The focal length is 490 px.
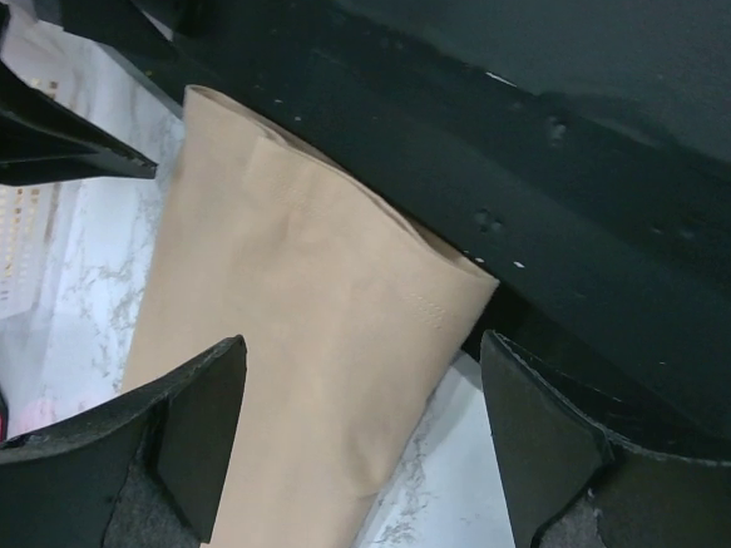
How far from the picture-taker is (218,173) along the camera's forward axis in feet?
0.94

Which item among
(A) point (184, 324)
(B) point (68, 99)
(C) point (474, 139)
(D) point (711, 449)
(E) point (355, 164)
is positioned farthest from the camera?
(B) point (68, 99)

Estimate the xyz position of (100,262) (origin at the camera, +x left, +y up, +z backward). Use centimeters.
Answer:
(22.8, 1.0, -42.2)

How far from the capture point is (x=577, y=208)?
0.15m

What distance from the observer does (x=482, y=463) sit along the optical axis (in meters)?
0.18

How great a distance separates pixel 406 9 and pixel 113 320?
33.9 cm

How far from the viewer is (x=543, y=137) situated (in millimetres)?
162

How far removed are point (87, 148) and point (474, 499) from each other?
0.25 m

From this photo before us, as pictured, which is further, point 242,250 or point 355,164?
point 242,250

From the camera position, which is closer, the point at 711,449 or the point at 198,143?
the point at 711,449

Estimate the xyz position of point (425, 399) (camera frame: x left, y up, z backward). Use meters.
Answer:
(-0.023, -0.048, -0.185)

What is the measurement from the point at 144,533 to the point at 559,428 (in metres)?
0.07

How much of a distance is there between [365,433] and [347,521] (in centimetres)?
4.6

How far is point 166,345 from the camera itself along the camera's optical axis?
1.091 ft

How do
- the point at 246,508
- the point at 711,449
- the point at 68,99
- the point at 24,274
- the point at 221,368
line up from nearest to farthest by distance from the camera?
1. the point at 711,449
2. the point at 221,368
3. the point at 246,508
4. the point at 68,99
5. the point at 24,274

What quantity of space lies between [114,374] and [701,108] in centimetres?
42.8

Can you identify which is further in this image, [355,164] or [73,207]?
[73,207]

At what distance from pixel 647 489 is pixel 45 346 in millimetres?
612

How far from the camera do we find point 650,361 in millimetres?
143

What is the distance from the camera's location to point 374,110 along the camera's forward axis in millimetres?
212

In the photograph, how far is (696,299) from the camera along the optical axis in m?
0.13

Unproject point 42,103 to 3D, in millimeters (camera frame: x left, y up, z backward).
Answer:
(150, 79, -228)

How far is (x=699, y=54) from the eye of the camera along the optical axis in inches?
5.20
